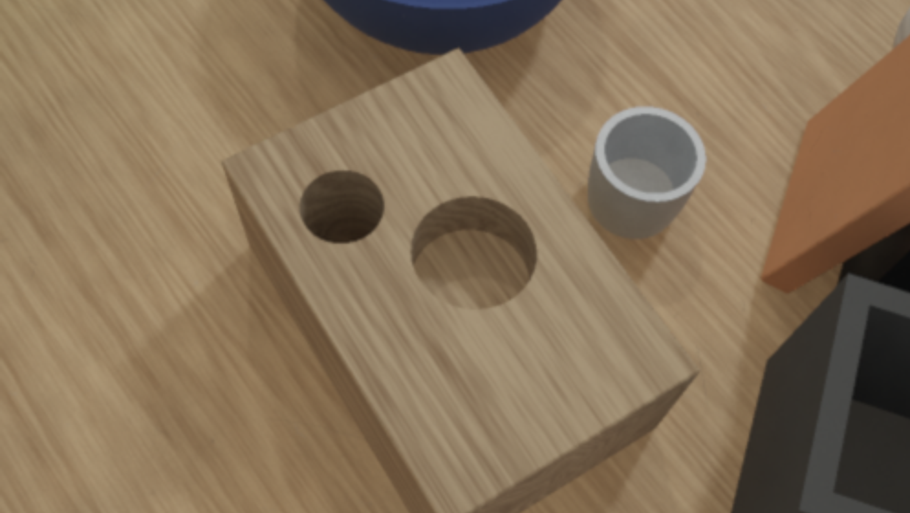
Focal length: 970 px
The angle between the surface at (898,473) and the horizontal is 0°.
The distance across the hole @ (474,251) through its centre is 3 centimetres.
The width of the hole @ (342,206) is 2 centimetres.
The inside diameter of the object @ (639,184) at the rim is 3 centimetres.
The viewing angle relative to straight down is 27°.
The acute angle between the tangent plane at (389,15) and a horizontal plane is 86°.
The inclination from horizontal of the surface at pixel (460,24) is 85°.
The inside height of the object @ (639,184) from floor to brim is 2 centimetres.
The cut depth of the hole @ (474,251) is 2 centimetres.
